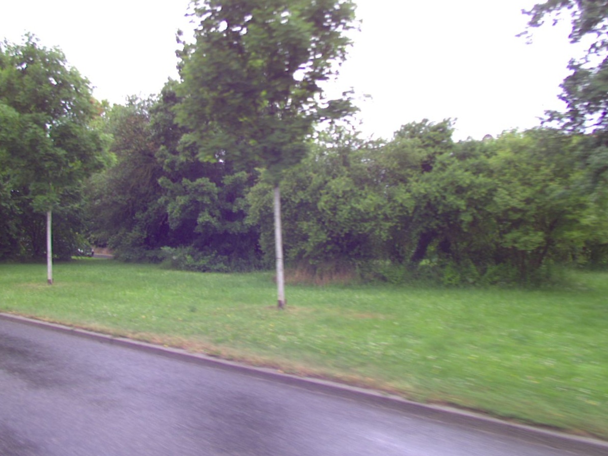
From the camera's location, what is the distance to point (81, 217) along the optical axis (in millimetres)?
27876

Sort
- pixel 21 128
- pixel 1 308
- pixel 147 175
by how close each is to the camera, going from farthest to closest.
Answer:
pixel 147 175 > pixel 21 128 > pixel 1 308

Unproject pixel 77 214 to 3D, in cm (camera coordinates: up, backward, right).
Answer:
(74, -2703, -1273)

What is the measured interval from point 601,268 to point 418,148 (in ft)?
36.1

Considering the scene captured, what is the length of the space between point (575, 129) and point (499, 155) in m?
5.61

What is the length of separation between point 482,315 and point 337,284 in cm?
807

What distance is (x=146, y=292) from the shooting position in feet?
43.1

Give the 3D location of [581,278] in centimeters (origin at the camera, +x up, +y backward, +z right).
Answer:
(-151, -1684, 838)

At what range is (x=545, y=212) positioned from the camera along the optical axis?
50.1 ft

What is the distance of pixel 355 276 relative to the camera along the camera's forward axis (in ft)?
55.6

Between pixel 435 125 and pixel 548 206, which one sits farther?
pixel 435 125

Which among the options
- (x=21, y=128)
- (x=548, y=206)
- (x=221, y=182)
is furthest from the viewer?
(x=221, y=182)

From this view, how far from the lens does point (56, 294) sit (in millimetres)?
11341

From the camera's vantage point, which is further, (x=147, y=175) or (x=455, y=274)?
(x=147, y=175)

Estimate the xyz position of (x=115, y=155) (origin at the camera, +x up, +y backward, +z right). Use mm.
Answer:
(1999, -13674, -5325)

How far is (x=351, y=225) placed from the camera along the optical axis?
52.1 ft

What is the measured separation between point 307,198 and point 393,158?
3.16 metres

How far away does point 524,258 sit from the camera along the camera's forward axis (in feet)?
54.6

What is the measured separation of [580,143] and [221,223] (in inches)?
600

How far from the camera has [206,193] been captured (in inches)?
831

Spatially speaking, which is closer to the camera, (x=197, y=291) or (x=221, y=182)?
(x=197, y=291)

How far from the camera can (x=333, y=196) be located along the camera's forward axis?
16.2m

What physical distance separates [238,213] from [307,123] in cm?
1400
